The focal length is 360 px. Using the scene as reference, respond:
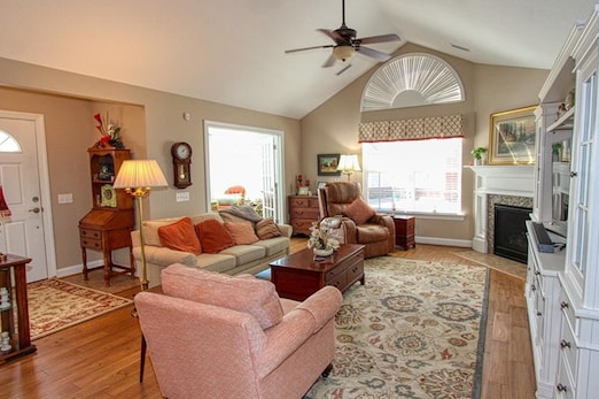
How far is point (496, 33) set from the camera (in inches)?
152

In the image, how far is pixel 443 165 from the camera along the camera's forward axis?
6254mm

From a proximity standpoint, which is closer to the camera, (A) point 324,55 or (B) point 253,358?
(B) point 253,358

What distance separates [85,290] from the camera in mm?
4482

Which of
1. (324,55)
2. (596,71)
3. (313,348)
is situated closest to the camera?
(596,71)

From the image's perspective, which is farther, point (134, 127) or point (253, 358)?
point (134, 127)

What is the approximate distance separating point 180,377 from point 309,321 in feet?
2.51

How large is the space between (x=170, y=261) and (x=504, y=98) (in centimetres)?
519

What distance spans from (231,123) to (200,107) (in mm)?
656

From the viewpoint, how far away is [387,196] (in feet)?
22.6

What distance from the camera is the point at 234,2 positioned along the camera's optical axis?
3.77 meters

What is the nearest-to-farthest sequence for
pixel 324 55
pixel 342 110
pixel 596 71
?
pixel 596 71 → pixel 324 55 → pixel 342 110

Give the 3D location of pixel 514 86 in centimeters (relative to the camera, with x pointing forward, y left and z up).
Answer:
(507, -316, 165)

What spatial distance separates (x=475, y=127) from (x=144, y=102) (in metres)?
5.05

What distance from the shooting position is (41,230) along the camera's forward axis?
493 cm

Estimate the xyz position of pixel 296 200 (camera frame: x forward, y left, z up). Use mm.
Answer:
(7181, 47, -23)

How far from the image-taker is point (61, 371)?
2.72 meters

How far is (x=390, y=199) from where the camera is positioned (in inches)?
270

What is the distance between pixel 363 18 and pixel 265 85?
179 cm

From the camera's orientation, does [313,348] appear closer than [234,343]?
No

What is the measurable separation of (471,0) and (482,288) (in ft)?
10.1

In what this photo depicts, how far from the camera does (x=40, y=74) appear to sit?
3626 mm

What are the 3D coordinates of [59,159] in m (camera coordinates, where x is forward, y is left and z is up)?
(5.02, 3.29, 0.55)
